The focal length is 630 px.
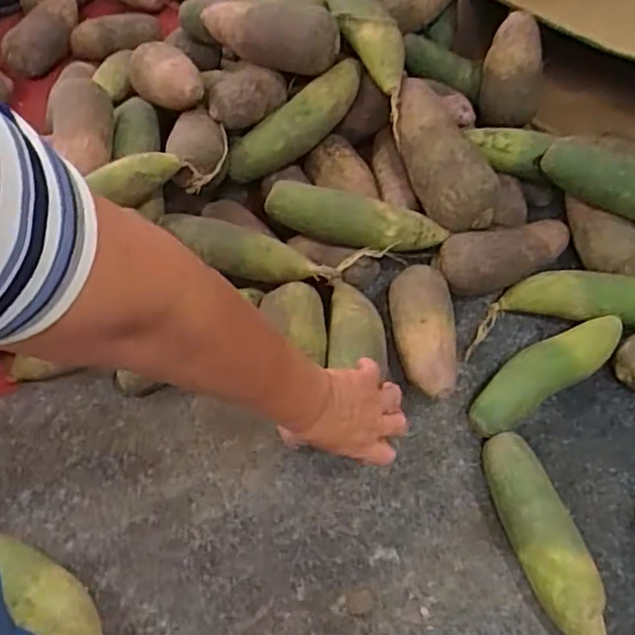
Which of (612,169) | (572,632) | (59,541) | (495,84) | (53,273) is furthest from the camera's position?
(495,84)

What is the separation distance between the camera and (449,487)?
619 mm

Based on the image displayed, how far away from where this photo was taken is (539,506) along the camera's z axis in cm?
55.4

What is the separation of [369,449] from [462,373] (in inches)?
7.26

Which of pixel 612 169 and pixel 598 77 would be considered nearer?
pixel 612 169

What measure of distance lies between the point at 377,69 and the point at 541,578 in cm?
57.1

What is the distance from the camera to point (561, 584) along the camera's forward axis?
0.53 meters

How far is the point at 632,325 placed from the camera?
67.3 centimetres

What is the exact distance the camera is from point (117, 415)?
679mm

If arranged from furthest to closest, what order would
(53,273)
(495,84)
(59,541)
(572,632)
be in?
(495,84) → (59,541) → (572,632) → (53,273)

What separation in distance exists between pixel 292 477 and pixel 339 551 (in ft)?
0.27

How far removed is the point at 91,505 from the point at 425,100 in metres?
0.56

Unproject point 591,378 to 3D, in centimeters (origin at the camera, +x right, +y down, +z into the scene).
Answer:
(28.6, 6.4, 66.1)

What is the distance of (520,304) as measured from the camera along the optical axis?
705 mm

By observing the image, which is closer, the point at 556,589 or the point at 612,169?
the point at 556,589

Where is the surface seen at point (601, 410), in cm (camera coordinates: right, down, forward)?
(28.9, 9.5, 64.3)

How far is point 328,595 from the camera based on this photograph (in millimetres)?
571

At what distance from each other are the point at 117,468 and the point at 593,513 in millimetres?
465

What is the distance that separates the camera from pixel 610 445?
0.62 metres

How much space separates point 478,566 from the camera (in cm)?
57.7

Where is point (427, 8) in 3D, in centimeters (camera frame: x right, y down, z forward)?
(14.2, -40.0, 82.0)

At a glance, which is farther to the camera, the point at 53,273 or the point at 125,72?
the point at 125,72

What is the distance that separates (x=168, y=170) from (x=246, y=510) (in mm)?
372
